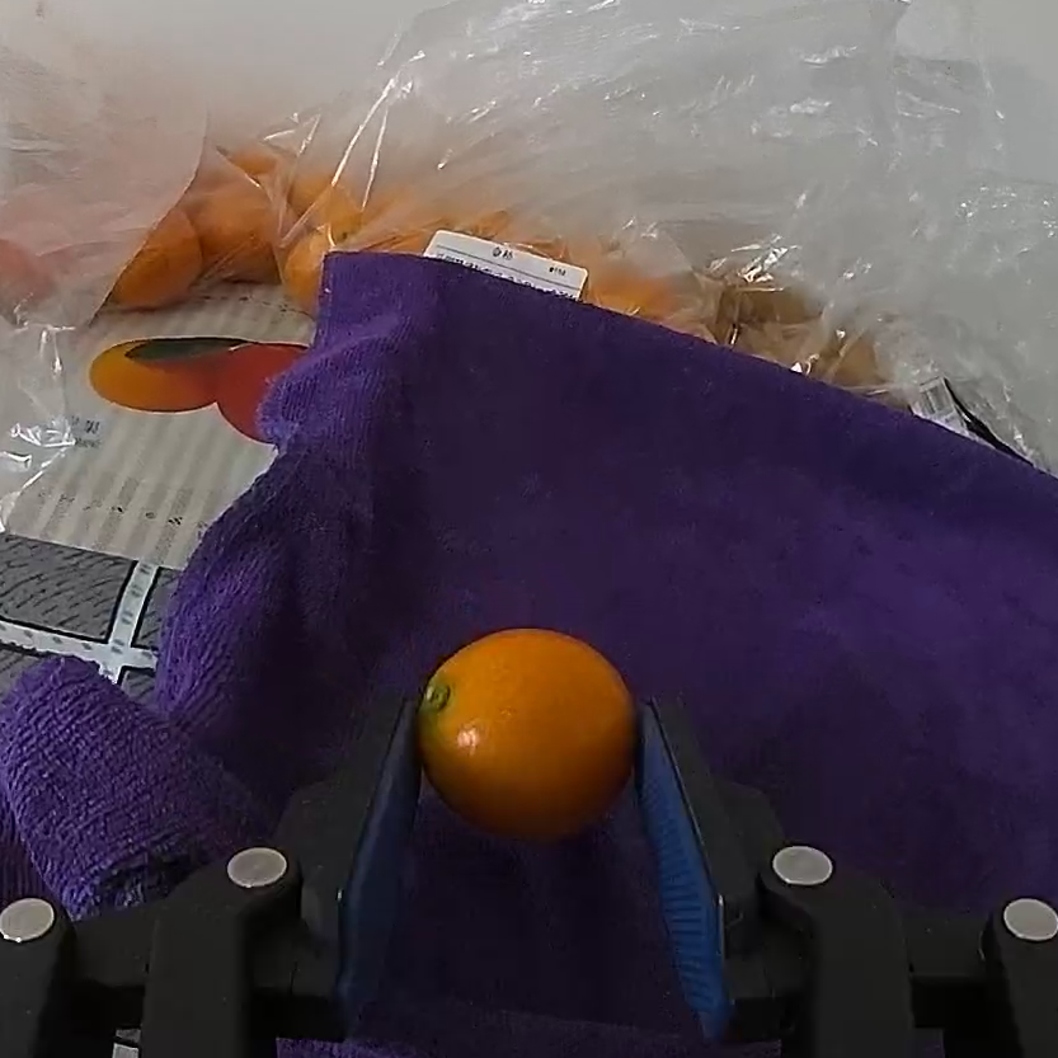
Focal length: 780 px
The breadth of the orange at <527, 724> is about 0.032 m.
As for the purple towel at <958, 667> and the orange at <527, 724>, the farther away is the purple towel.
